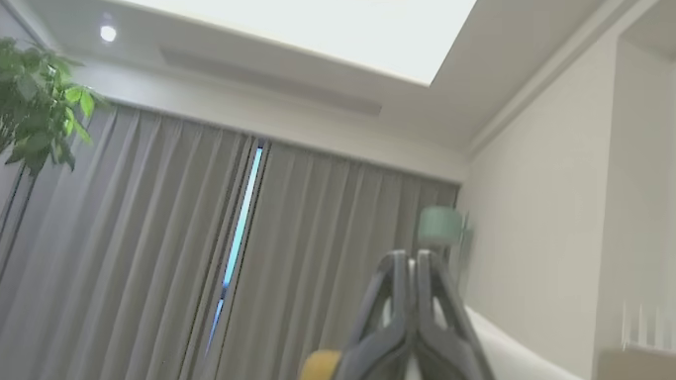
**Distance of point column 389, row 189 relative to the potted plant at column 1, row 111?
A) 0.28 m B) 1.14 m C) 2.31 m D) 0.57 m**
C)

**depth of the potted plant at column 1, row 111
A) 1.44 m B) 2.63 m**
B)

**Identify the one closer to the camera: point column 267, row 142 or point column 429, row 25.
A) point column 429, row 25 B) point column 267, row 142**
A)

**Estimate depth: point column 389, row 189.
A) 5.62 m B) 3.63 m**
B)

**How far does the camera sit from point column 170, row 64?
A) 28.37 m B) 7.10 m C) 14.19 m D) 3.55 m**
D)

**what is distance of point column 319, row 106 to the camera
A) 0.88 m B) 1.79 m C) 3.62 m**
C)

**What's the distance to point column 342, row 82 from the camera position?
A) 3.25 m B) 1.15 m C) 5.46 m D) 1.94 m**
A)

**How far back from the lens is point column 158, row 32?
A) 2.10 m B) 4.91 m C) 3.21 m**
C)

